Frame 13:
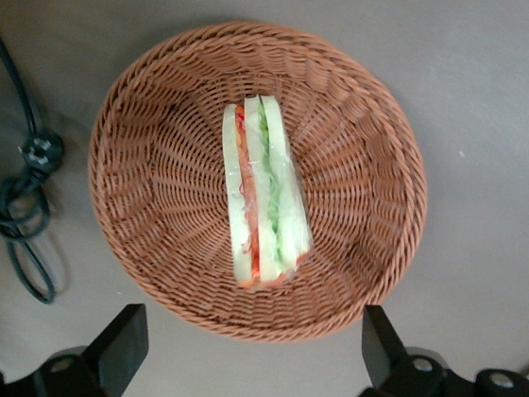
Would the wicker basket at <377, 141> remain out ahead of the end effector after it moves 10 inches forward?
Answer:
No.
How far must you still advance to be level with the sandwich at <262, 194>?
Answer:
4.2 inches.
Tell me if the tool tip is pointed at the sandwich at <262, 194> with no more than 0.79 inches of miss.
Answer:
No.
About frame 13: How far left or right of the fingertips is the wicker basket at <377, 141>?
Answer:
3.5 inches to the right.
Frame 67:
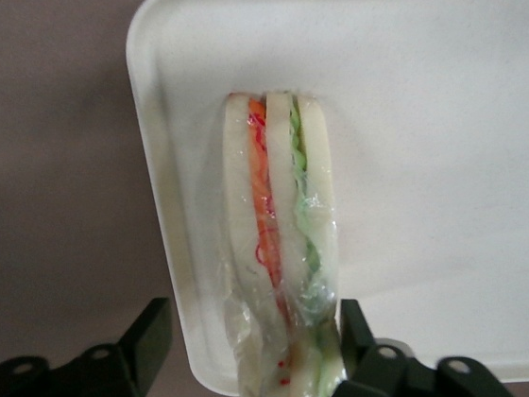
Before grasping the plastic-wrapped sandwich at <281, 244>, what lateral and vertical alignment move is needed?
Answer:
0.4 inches to the right, 1.3 inches up.
